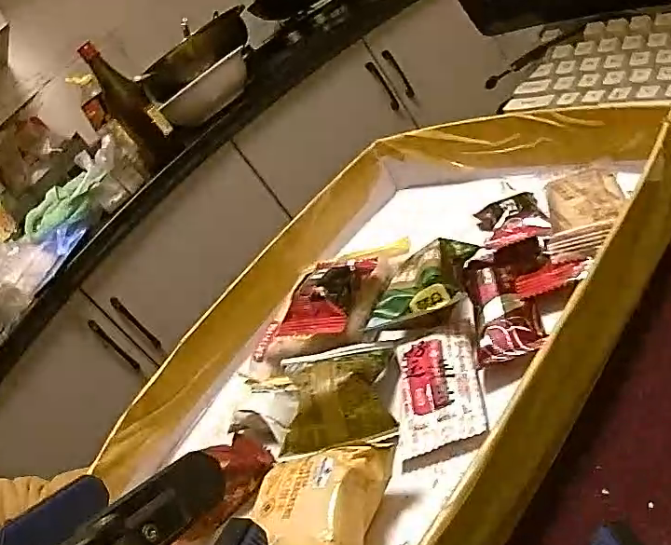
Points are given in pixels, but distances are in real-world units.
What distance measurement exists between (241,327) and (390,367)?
0.411ft

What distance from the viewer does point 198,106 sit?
1074mm

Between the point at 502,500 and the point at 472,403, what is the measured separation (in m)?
0.061

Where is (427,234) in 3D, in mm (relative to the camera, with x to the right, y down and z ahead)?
(57, -24, 357)

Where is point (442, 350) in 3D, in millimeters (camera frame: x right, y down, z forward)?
(46, 34, 243)

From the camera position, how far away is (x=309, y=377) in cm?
24.1

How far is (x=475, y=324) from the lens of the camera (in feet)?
0.825

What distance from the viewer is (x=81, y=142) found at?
4.179 ft

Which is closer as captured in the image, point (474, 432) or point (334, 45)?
point (474, 432)

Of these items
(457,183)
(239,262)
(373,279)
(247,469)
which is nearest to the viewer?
(247,469)

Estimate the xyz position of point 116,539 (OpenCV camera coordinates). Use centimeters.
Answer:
(-5.7, 6.3, 12.4)

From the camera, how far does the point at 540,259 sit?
246mm

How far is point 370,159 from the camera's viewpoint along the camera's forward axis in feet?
1.359

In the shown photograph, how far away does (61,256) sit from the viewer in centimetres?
94.5

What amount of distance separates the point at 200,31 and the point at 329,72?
0.321 metres

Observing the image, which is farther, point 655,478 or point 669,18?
point 669,18

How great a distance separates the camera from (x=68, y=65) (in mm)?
1341

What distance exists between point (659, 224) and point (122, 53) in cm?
151.7

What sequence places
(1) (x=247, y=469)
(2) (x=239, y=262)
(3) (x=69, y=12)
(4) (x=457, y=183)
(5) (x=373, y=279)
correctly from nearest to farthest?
(1) (x=247, y=469) → (5) (x=373, y=279) → (4) (x=457, y=183) → (2) (x=239, y=262) → (3) (x=69, y=12)

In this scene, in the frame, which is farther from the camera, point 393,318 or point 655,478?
point 393,318

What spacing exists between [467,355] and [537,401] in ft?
0.236

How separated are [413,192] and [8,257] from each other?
83.5 cm

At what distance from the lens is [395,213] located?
0.402 metres
